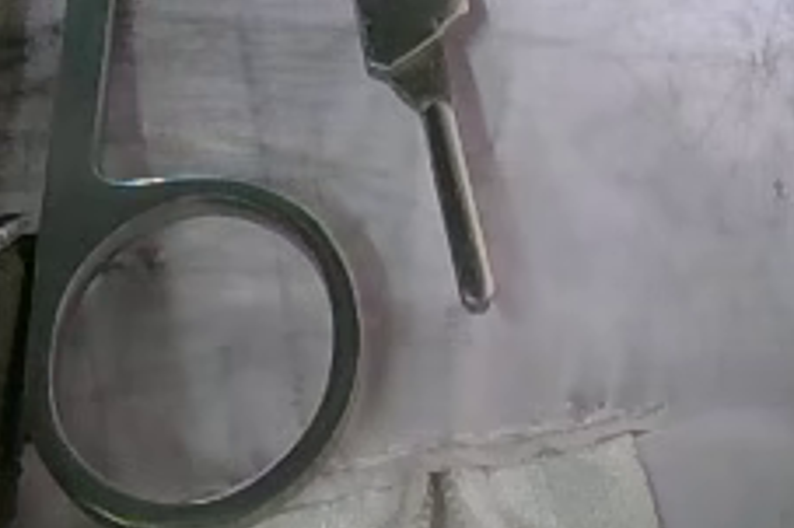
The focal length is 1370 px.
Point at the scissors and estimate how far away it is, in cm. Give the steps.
Location: (96, 215)
Opposite edges: (40, 211), (338, 249)
Span in the image = √((338 - 40)² + (249 - 211)²) = 300 px
True span ≈ 2.3 cm
Depth = focal length · true span / span in the image = 1370 · 2.3 / 300 = 10.5 cm
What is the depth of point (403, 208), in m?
0.106
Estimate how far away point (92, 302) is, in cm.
10.3
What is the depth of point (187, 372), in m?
0.100
